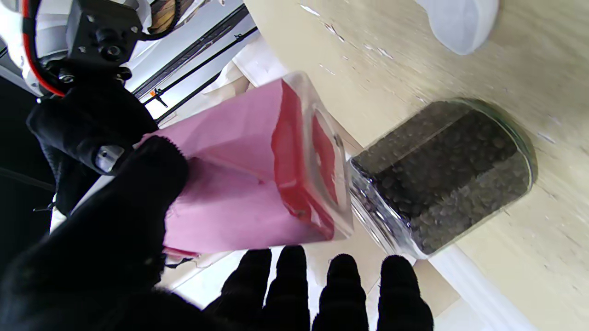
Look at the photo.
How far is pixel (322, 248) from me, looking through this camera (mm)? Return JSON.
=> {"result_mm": 567}
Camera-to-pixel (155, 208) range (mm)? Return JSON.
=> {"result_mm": 65}
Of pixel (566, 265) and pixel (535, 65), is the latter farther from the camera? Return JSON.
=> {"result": false}
